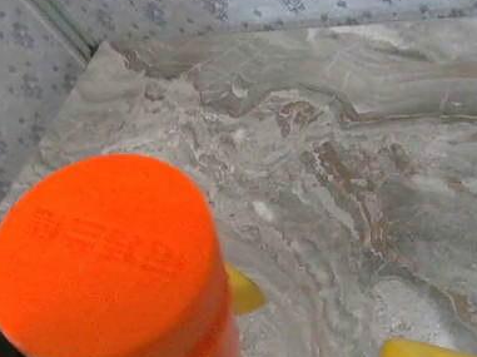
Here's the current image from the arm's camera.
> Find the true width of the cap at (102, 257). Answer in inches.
about 1.9 inches
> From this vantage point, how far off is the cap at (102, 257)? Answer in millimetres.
about 99 millimetres
